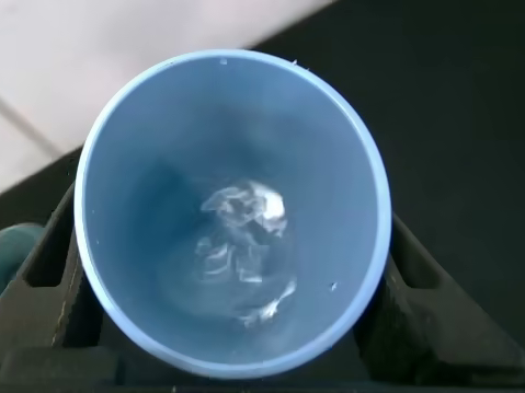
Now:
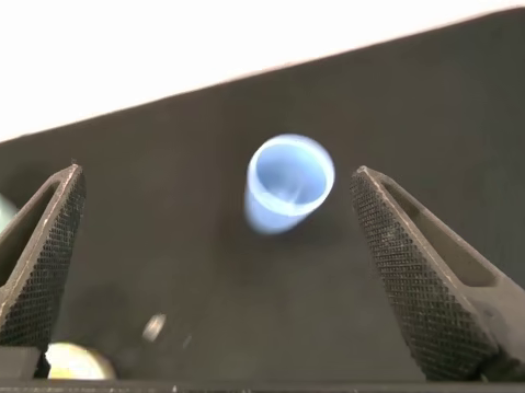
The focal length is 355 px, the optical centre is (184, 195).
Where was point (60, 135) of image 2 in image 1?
hidden
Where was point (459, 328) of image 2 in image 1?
on the gripper
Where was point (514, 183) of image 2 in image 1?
out of view
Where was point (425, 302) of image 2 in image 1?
on the gripper
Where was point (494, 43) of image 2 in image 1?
out of view
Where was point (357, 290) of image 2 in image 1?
[488, 228]
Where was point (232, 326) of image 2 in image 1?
hidden
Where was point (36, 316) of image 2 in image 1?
on the gripper
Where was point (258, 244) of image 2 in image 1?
hidden
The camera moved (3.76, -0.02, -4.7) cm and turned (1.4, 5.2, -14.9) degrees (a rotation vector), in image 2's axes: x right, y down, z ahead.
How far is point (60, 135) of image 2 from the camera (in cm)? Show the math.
Same point in image 1: hidden, so can't triangulate
Depth by eye ≈ 48.0 cm
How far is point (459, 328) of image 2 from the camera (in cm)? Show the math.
Same point in image 1: it moves with the camera, so can't triangulate
Depth by eye ≈ 7.1 cm
